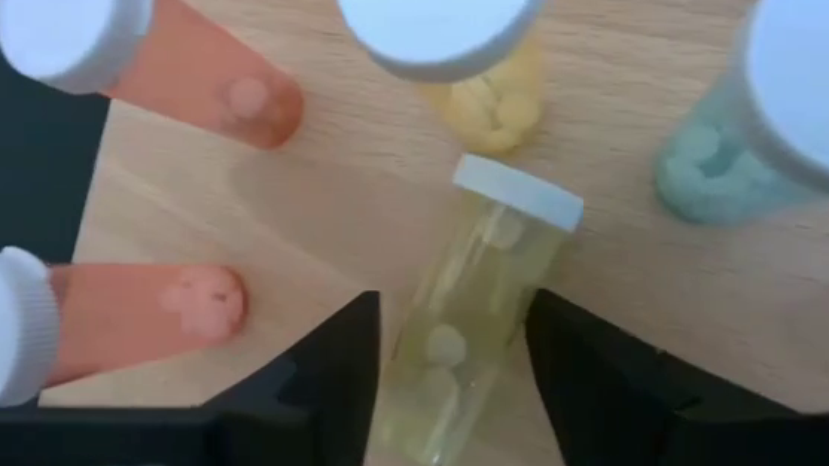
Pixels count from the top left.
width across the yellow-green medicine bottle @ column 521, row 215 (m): 0.02
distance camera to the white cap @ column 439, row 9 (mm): 55
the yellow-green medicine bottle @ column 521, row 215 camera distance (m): 0.09
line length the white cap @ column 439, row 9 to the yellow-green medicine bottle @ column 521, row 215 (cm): 4
